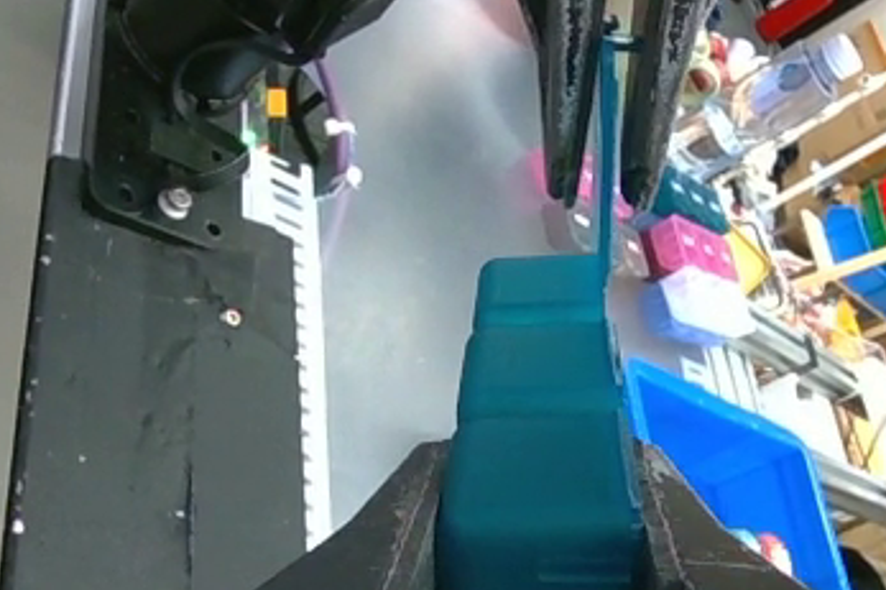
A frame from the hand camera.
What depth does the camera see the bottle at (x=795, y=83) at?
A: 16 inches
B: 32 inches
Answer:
B
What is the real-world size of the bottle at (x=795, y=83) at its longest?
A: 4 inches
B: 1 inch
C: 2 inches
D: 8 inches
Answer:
A
